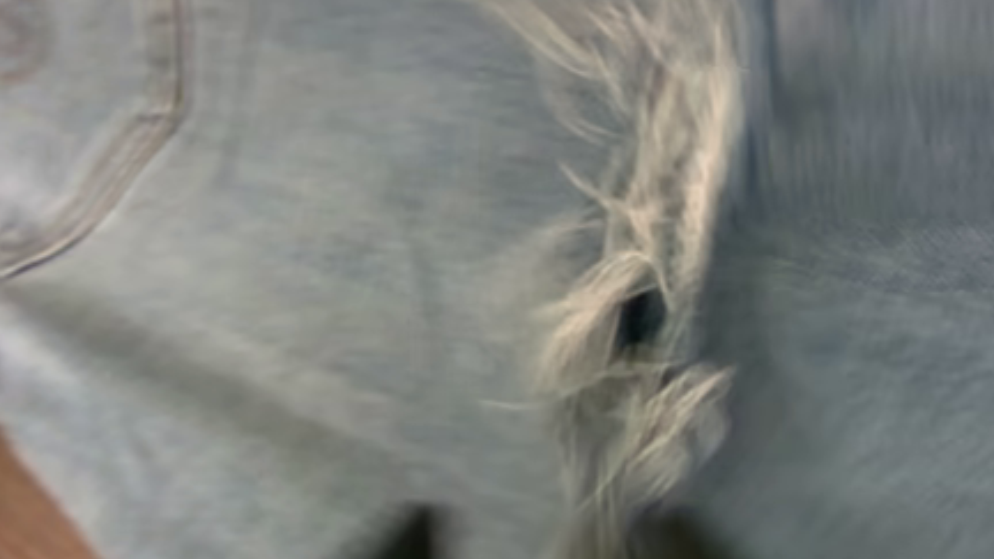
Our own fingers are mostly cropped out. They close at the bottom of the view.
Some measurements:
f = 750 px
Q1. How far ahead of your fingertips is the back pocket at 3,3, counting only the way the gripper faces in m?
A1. 0.111 meters

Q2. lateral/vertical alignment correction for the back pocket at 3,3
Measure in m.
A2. left by 0.128 meters; up by 0.054 meters

